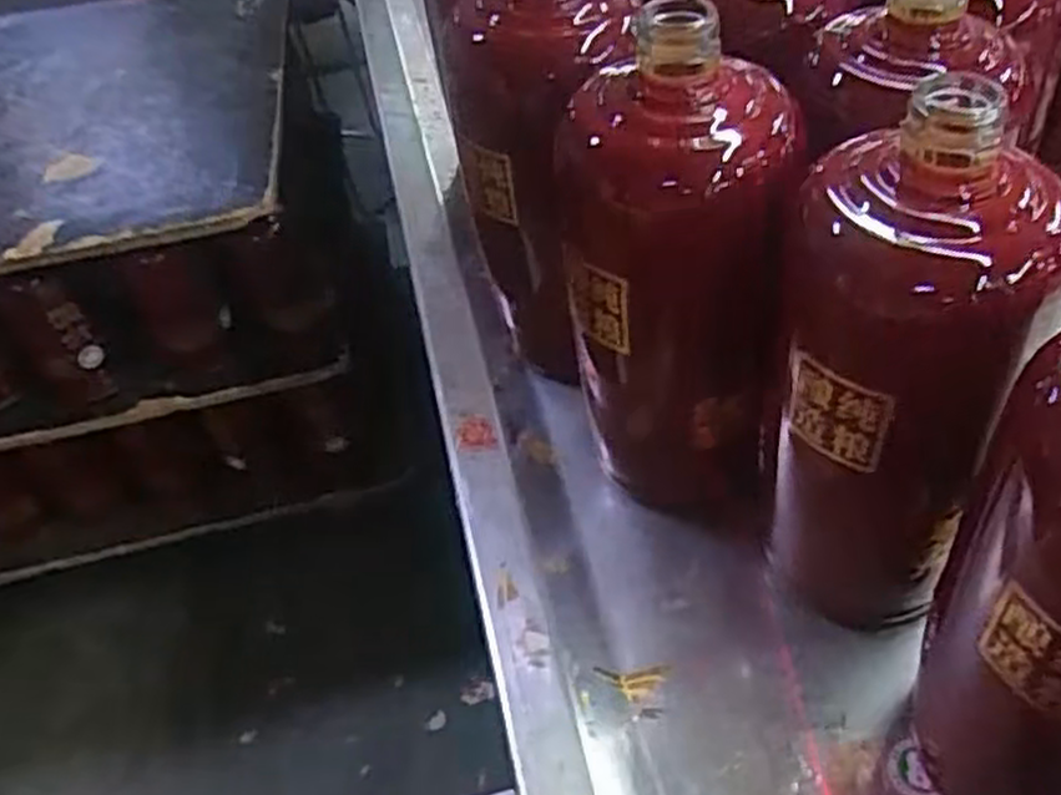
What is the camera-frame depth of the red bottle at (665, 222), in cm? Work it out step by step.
Opposite edges: (678, 0), (678, 512)
Physical size across the line of sight ≈ 18.9 cm
Apparent size = 512 - 0 = 512 px
Focal length ≈ 950 px
Depth = focal length · physical size / apparent size = 950 · 18.9 / 512 = 35.1 cm
